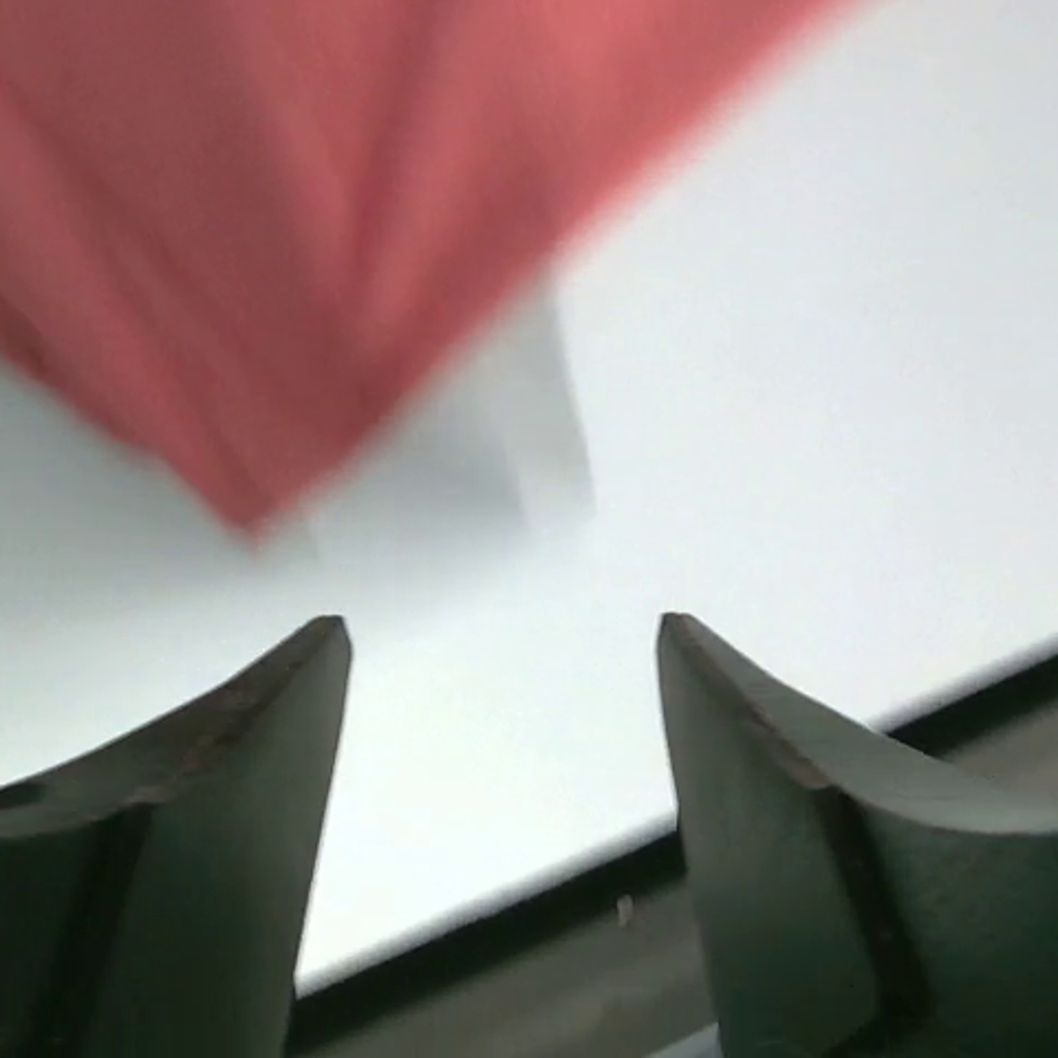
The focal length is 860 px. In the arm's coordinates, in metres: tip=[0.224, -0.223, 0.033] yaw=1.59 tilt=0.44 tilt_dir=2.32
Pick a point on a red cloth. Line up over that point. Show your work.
Red cloth: at (228, 219)
Going straight down, the gripper lands at: (451, 547)
Error right in the image ≈ -0.031 m
Error up in the image ≈ 0.067 m
Image right, in the arm's axes = (cos(yaw), sin(yaw)) = (cos(1.59), sin(1.59)) = (-0.019, 1.000)
Image up, in the arm's axes = (-sin(yaw), cos(yaw)) = (-1.000, -0.019)
Move = error right × image right + error up × image up = -0.031 × (-0.019, 1.000) + 0.067 × (-1.000, -0.019) = (-0.066, -0.032) m
New position = tip + move = (0.224, -0.223) + (-0.066, -0.032) = (0.158, -0.255) m
Distance to move = √((-0.066)² + (-0.032)²) = 0.073 m
Lined up already (within 0.02 m)? 0.073 ≥ 0.02, so no
